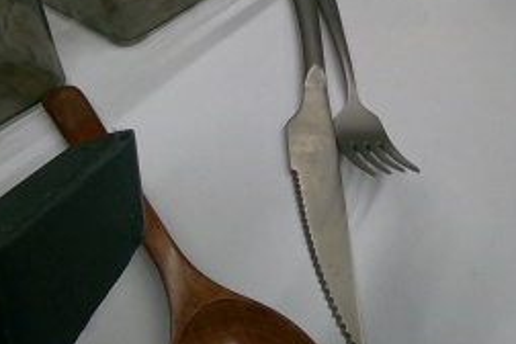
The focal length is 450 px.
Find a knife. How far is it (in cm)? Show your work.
Pixel: (312, 152)
Endpoints: (292, 166), (338, 159)
Apparent size = sqrt((338 - 292)^2 + (166 - 159)^2) = 47 px
Actual size ≈ 1.9 cm
Distance = focal length * actual size / apparent size = 450 * 1.9 / 47 = 18.2 cm
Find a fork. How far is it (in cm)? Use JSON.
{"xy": [367, 148], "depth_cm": 19.1}
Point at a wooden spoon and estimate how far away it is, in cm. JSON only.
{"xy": [226, 328], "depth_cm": 12.4}
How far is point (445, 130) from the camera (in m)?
0.211
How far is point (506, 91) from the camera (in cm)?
23.8
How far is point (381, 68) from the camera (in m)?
0.238
